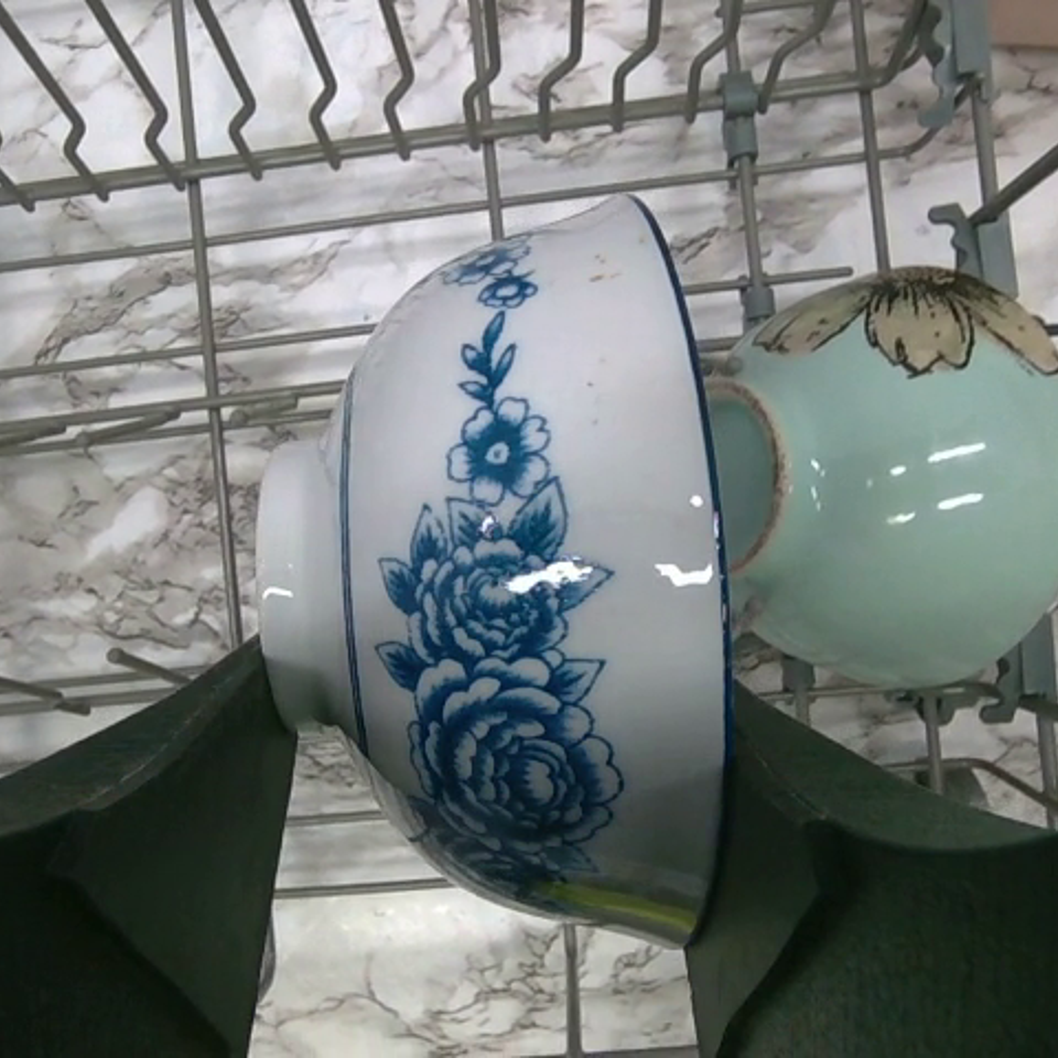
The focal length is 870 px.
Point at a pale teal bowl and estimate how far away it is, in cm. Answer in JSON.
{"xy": [900, 439], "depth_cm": 20.1}
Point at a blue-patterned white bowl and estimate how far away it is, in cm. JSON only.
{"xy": [490, 560], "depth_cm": 9.7}
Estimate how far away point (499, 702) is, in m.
0.097
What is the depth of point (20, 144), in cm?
35.5
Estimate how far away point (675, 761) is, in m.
0.098
